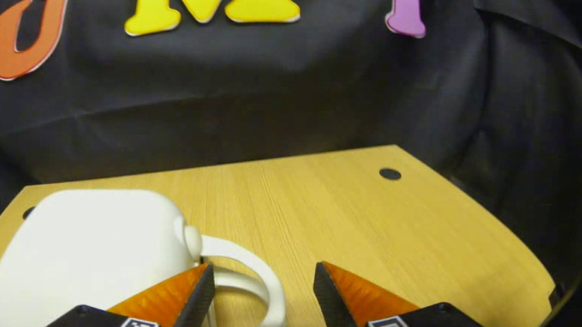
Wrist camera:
**Question:** How far away from the viewer does the surface at [246, 212] sit? Use inches. Answer in JSON.
**Answer:** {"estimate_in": 15}

**Question:** For this image, determine the depth of the surface at [438, 27]. Use inches. Answer in JSON.
**Answer:** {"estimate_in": 18}

**Question:** Depth check: is the surface at [267, 49] in front of the surface at [264, 254] from the camera's point of view? Answer in JSON.
**Answer:** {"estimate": false}

**Question:** Estimate the real-world distance between the surface at [246, 212] and the surface at [438, 27]. Use inches. Answer in JSON.
**Answer:** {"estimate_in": 29}

**Question:** what depth is the surface at [223, 176] at
Use inches. Answer in JSON.
**Answer:** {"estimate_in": 18}

